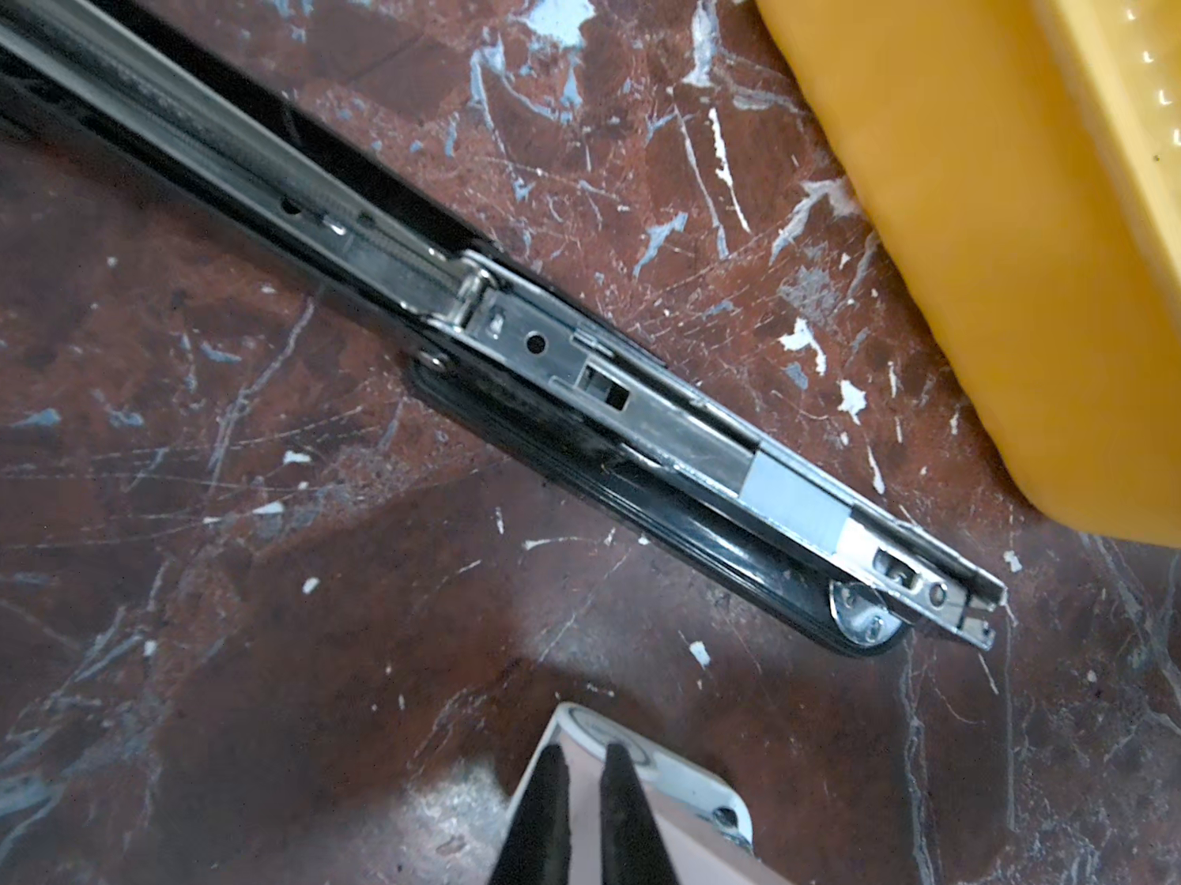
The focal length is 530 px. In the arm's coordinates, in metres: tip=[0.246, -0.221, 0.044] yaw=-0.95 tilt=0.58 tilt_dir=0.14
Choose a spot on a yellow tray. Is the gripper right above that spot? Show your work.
Yellow tray: pixel (1096, 160)
Where the gripper would land: (535, 702)
Offset right in the picture ≈ 0.093 m
Offset up in the picture ≈ 0.107 m
Picture right, in the arm's axes = (cos(yaw), sin(yaw)) = (cos(-0.95), sin(-0.95)) = (0.582, -0.813)
Picture up, in the arm's axes = (-sin(yaw), cos(yaw)) = (0.813, 0.582)
Move = offset right × picture right + offset up × picture up = 0.093 × (0.582, -0.813) + 0.107 × (0.813, 0.582) = (0.141, -0.013) m
Goal = tip + move = (0.246, -0.221) + (0.141, -0.013) = (0.387, -0.234) m
Distance to move = √(0.141² + (-0.013)²) = 0.142 m
Lined up (within 0.02 m)? 0.142 ≥ 0.02, so no
